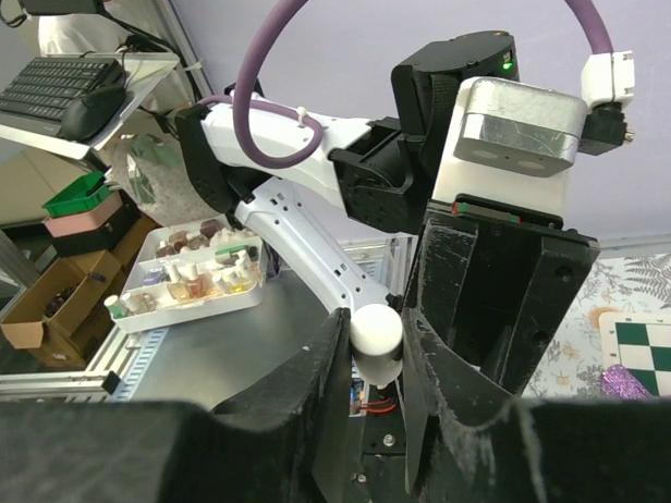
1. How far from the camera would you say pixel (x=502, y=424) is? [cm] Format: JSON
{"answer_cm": 3.4}
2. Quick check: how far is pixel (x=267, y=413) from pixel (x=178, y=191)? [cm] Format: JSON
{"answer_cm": 97.0}
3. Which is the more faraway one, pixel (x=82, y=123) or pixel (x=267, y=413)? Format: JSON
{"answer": "pixel (x=82, y=123)"}
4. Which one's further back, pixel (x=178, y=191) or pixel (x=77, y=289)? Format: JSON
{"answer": "pixel (x=77, y=289)"}
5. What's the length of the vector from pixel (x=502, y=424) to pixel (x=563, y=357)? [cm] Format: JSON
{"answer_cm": 63.4}
